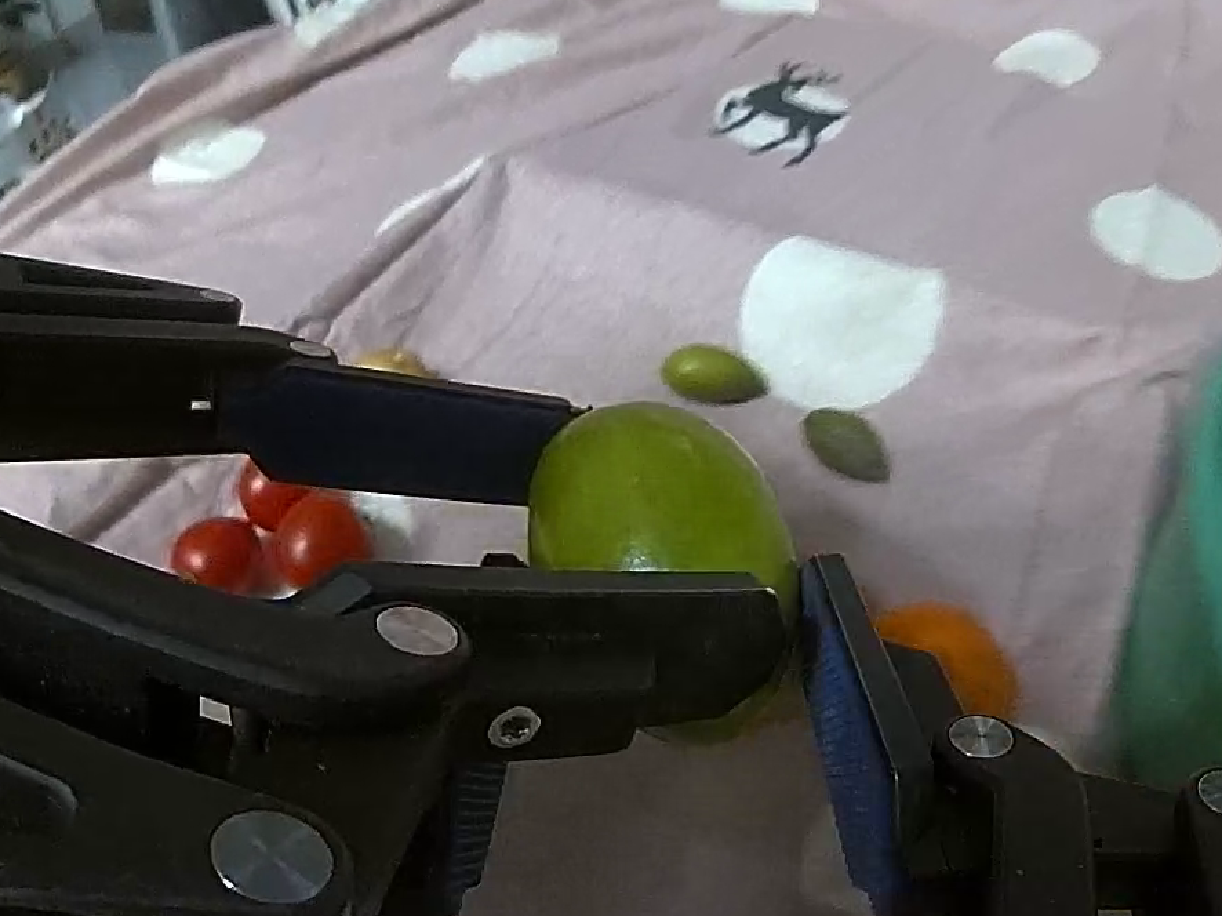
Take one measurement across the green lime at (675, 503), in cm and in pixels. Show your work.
Actual span ~ 3.9 cm
Edge pixels: (537, 469), (787, 531)
Apparent span = sqrt((787 - 537)**2 + (531 - 469)**2) = 258 px
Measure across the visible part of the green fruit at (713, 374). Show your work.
Actual span ~ 3.5 cm
Edge pixels: (663, 364), (765, 385)
Apparent span = sqrt((765 - 663)**2 + (385 - 364)**2) = 104 px
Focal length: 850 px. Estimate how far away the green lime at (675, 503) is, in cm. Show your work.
Distance = focal length * actual span / apparent span = 850 * 3.9 / 258 = 12.8 cm
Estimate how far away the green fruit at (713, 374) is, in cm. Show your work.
Distance = focal length * actual span / apparent span = 850 * 3.5 / 104 = 28.6 cm
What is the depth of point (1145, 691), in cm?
15.0
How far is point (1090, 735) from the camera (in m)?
0.156
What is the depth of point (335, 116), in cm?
46.2
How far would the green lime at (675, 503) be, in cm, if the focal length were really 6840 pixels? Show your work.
Distance = focal length * actual span / apparent span = 6840 * 3.9 / 258 = 103.4 cm
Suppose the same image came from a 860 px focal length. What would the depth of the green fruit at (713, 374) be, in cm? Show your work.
Distance = focal length * actual span / apparent span = 860 * 3.5 / 104 = 28.9 cm
